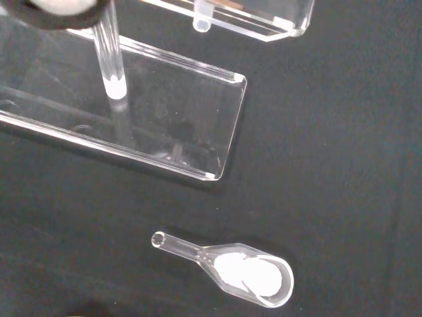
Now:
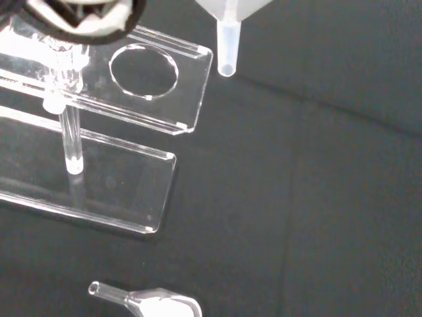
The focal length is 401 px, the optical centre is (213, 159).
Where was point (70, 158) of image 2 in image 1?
[108, 78]
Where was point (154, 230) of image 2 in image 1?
[216, 177]
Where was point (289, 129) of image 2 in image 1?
[400, 44]
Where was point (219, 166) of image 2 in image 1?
[302, 93]
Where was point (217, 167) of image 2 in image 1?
[301, 95]
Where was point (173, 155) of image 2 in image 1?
[242, 77]
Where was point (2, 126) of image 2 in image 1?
[24, 32]
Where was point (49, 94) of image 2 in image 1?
out of view
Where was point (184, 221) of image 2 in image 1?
[256, 166]
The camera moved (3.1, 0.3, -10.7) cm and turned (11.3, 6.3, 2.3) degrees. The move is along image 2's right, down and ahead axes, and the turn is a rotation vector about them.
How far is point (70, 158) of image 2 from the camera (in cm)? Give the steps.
In image 1: (108, 78)
Lens distortion: small
Corrected for the turn = (108, 78) rotated by (-11.3, -6.3, -2.3) degrees = (60, 162)
Disparity in x = 60 - 70 = -10 px
Pixels from centre = 60 - 213 = -153 px
Depth = (focal length × move right - pixels from centre × move ahead) / disparity = (401 × 3.1 - (-153) × (-10.7)) / (-10) = (1243.1 - 1637.1) / (-10) = -394 / (-10) = 39.4 cm
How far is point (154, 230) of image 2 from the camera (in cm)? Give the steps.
In image 1: (216, 177)
Lens distortion: small
Corrected for the turn = (216, 177) rotated by (-11.3, -6.3, -2.3) degrees = (173, 259)
Disparity in y = 259 - 230 = 29 px
Pixels from centre = 259 - 159 = 100 px
Depth = (focal length × move down - pixels from centre × move ahead) / disparity = (401 × 0.3 - 100 × (-10.7)) / 29 = (120.3 - (-1070)) / 29 = 1190.3 / 29 = 41.0 cm
